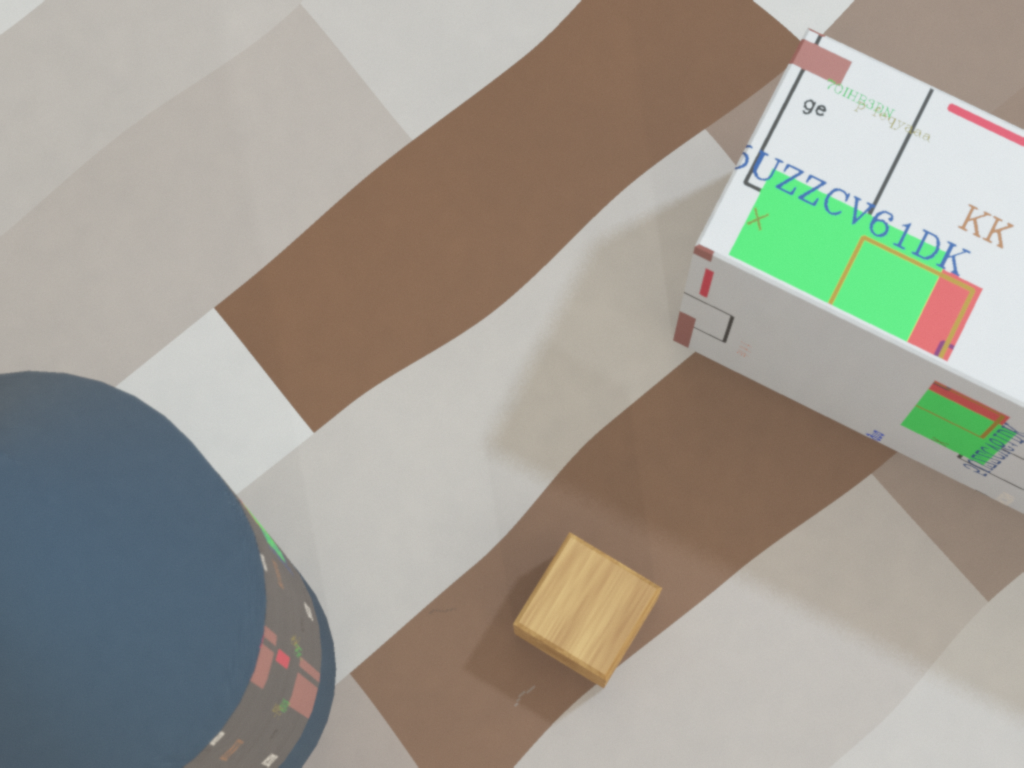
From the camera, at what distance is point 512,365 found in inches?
23.93

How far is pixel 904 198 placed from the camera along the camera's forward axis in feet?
1.698

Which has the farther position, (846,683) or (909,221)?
(846,683)

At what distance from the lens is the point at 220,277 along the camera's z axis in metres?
0.614

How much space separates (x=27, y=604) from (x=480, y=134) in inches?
11.41

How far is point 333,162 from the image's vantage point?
0.620m

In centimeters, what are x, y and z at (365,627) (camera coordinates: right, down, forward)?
(-3.7, 6.2, 59.5)

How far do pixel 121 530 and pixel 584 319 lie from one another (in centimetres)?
24.9

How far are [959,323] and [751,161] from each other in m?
0.058

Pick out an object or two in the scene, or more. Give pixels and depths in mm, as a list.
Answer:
- cube (586, 610): 568 mm

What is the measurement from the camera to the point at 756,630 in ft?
1.945

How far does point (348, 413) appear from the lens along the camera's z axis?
0.606 meters

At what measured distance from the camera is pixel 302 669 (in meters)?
0.514

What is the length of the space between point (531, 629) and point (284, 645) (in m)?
0.103

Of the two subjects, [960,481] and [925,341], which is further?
[960,481]

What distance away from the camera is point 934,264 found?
20.25 inches

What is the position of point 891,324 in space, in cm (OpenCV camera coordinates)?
(8.3, -1.3, 51.2)

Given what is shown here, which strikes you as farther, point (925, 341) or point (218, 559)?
point (925, 341)
